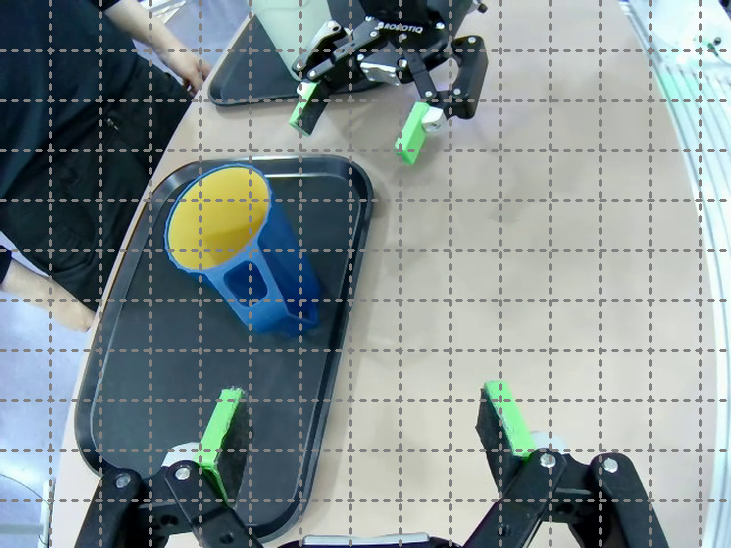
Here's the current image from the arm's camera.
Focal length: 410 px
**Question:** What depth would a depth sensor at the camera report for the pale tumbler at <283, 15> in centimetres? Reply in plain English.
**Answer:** The pale tumbler at <283, 15> lies at roughly 36.3 cm from the camera.

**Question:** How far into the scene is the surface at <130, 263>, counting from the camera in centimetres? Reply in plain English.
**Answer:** The distance between the lens and the surface at <130, 263> is 40.6 cm.

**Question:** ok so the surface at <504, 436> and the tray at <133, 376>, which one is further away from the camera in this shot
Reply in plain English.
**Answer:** Looking at the surface at <504, 436> and the tray at <133, 376>, the one further back is the tray at <133, 376>.

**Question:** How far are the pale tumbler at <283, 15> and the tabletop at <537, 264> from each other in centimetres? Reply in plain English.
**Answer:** The vector from the pale tumbler at <283, 15> to the tabletop at <537, 264> has a length of 34.9 cm.

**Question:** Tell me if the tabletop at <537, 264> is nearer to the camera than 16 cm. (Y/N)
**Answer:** N

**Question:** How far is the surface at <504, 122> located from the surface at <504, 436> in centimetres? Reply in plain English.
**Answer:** The distance of the surface at <504, 122> from the surface at <504, 436> is about 34.7 cm.

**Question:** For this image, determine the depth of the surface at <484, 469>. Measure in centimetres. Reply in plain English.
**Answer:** The depth at the surface at <484, 469> is 25.9 cm.

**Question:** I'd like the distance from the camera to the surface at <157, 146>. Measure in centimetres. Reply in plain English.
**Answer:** The surface at <157, 146> has a depth from the camera of 51.2 cm.

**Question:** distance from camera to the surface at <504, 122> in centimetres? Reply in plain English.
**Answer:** The camera sees the surface at <504, 122> at a depth of 37.0 cm.

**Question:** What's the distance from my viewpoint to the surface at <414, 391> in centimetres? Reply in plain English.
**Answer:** The estimated depth of the surface at <414, 391> from the camera is 29.3 cm.

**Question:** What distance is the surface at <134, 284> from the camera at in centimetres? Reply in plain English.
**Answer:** Relative to the camera, the surface at <134, 284> sits at a depth of 39.6 cm.

